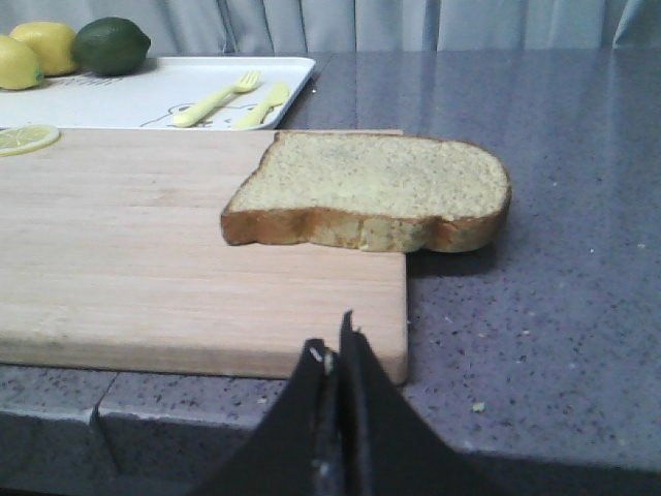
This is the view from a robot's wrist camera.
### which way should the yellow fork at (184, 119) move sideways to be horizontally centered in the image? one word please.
Right

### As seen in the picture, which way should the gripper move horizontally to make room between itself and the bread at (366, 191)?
Left

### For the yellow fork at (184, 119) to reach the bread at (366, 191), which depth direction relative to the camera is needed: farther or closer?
Closer

